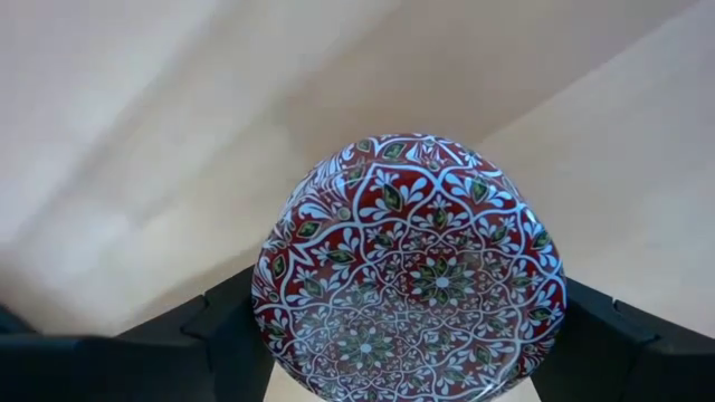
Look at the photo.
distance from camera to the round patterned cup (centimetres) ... 7.1
